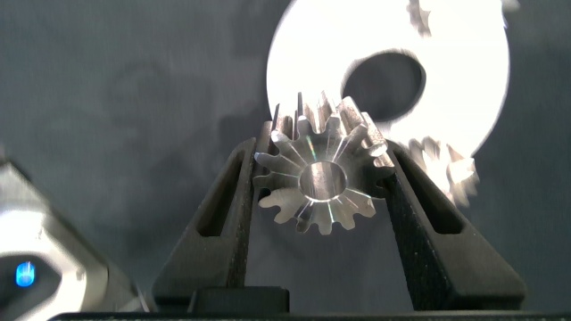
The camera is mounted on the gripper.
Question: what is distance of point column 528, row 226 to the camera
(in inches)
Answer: 8.2

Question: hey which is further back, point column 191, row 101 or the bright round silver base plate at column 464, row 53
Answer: point column 191, row 101

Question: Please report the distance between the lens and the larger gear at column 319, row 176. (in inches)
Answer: 4.1

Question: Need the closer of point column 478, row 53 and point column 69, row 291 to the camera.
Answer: point column 478, row 53

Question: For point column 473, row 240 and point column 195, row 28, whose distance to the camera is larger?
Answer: point column 195, row 28

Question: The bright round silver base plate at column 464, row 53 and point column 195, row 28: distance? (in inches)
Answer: 6.0

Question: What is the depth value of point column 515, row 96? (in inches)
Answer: 6.8

